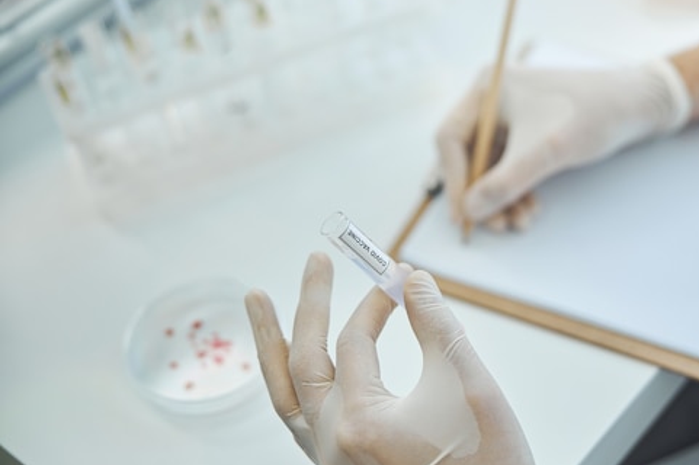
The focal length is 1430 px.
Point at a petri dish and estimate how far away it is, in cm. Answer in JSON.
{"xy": [195, 349], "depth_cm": 77.5}
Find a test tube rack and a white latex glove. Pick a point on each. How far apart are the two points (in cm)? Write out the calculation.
Test tube rack: pixel (240, 71), depth ≈ 86.1 cm
White latex glove: pixel (555, 130), depth ≈ 81.8 cm
Difference in the image plane ≈ 19.0 cm
Depth difference = 86.1 - 81.8 = 4.3 cm
Total distance = √(difference in the image plane² + depth difference²) = √(19.0² + 4.3²) = 19.5 cm
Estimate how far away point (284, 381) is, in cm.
69.3
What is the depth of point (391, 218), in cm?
82.9
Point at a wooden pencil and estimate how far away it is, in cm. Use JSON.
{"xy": [493, 89], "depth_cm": 82.5}
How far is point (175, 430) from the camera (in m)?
0.750
